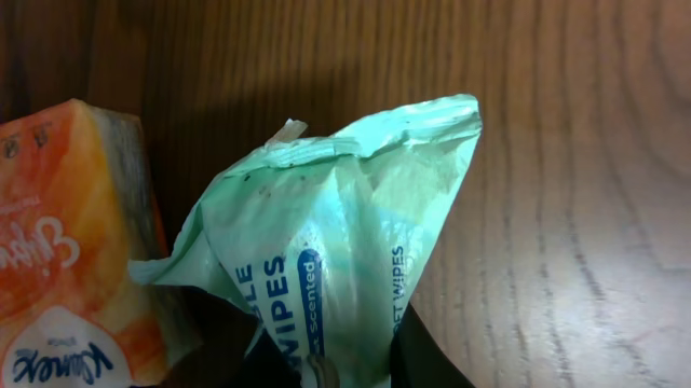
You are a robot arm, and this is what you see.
Q: Give the depth of the spot at (93, 287) relative to the camera.
A: Somewhere near 88 mm.
Q: So how far is the spot at (576, 215) from the spot at (577, 84)?
A: It comes to 40 mm.
Q: What's the spatial distance between the spot at (523, 61) and the spot at (93, 287)?
A: That's roughly 137 mm.
Q: What's the distance from my viewpoint to the spot at (576, 215)?
A: That's 108 mm.
